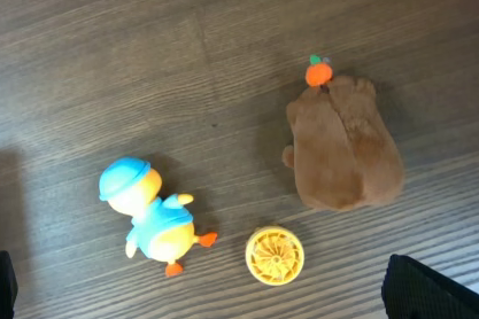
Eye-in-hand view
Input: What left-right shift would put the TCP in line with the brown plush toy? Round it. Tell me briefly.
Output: 10 cm right to line up with the brown plush toy.
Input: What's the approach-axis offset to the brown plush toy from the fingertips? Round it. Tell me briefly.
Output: 17 cm from the fingertips.
